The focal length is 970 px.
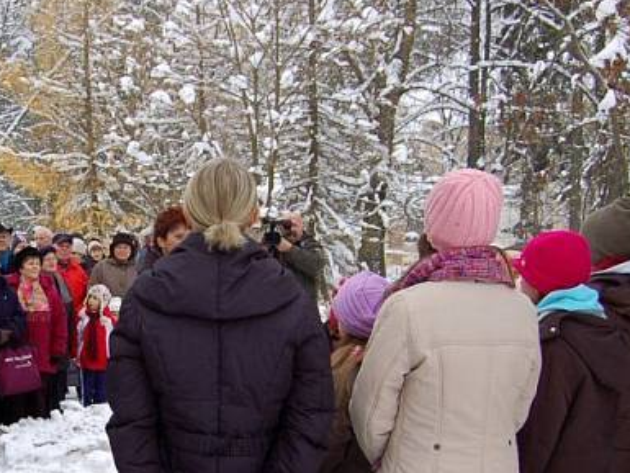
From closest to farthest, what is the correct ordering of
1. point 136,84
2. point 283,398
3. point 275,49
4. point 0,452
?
1. point 283,398
2. point 0,452
3. point 275,49
4. point 136,84

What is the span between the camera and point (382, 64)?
2007 centimetres

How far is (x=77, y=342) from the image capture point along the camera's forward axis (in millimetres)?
10721

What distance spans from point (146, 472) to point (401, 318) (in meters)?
0.95

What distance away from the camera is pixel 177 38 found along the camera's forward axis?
1917 centimetres

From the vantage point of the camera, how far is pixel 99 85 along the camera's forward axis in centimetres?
2313

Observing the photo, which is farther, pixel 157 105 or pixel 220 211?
pixel 157 105

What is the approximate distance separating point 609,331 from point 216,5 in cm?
1633

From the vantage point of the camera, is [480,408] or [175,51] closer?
[480,408]

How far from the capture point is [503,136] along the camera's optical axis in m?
19.5

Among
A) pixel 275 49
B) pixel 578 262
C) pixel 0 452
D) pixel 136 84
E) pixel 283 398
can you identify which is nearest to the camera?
pixel 283 398

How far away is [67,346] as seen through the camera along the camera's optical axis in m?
10.4

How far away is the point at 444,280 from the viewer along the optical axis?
3240 mm

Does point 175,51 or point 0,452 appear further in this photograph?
point 175,51

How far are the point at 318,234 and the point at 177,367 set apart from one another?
17614mm

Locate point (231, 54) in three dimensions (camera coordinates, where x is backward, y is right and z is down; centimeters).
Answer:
(-1924, -166, -354)

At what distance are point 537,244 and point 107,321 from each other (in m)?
7.59

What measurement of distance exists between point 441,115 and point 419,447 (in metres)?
20.3

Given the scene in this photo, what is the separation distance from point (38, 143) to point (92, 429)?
58.0ft

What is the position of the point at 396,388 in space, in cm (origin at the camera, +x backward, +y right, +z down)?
(-316, 26, 49)

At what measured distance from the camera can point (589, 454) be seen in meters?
3.55

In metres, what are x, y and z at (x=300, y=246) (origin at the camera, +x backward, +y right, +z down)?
(-8.16, -0.13, 0.08)

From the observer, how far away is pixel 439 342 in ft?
10.3
